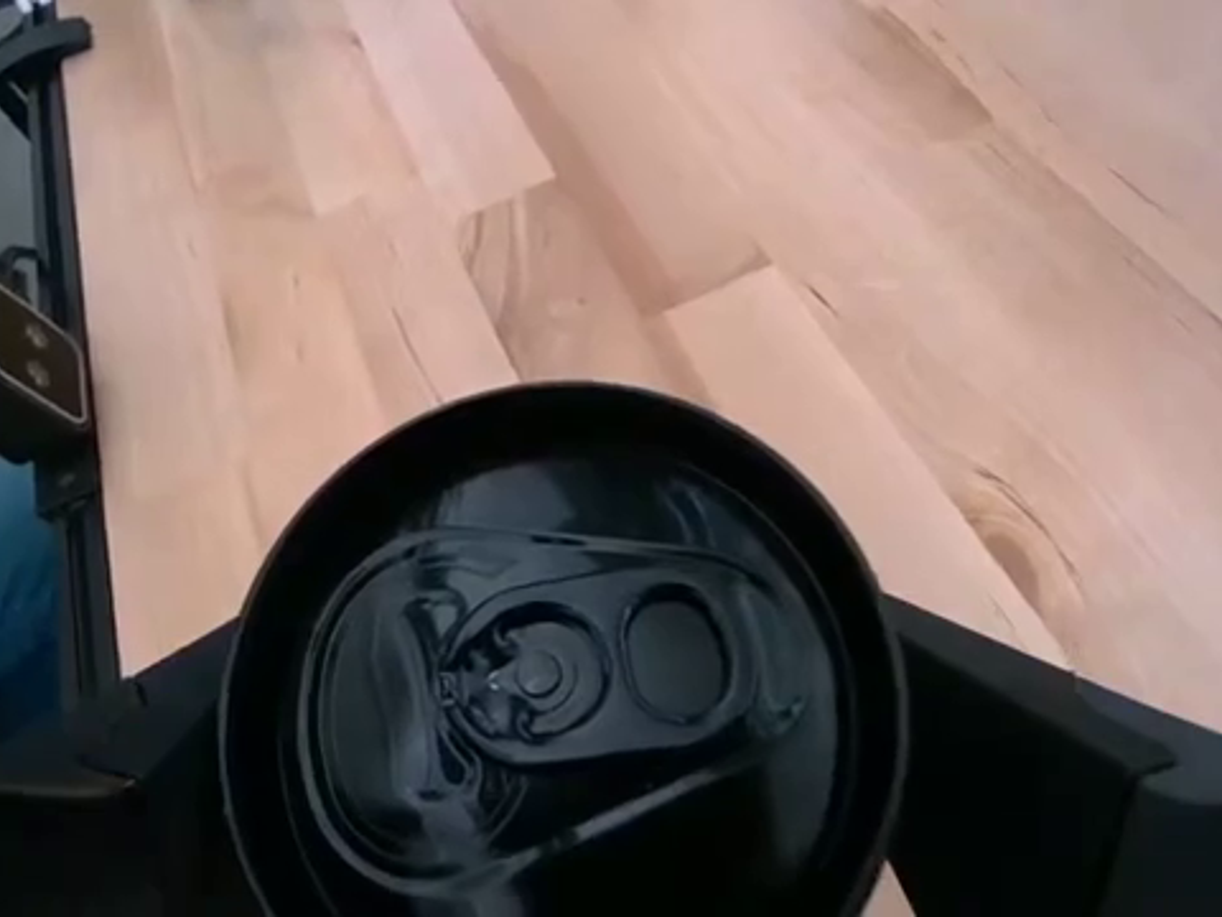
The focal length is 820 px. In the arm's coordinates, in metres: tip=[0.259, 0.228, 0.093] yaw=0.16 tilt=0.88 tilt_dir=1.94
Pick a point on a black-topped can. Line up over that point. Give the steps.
Black-topped can: pixel (563, 648)
Where the gripper would land: (583, 602)
Offset right in the image ≈ 0.002 m
Offset up in the image ≈ -0.012 m
Image right, in the arm's axes = (cos(yaw), sin(yaw)) = (cos(0.16), sin(0.16)) = (0.987, 0.159)
Image up, in the arm's axes = (-sin(yaw), cos(yaw)) = (-0.159, 0.987)
Move = offset right × image right + offset up × image up = 0.002 × (0.987, 0.159) + (-0.012) × (-0.159, 0.987) = (0.004, -0.012) m
New position = tip + move = (0.259, 0.228) + (0.004, -0.012) = (0.263, 0.216) m
Distance to move = √(0.004² + (-0.012)²) = 0.013 m
Lined up already (within 0.02 m)? 0.013 < 0.02, so yes
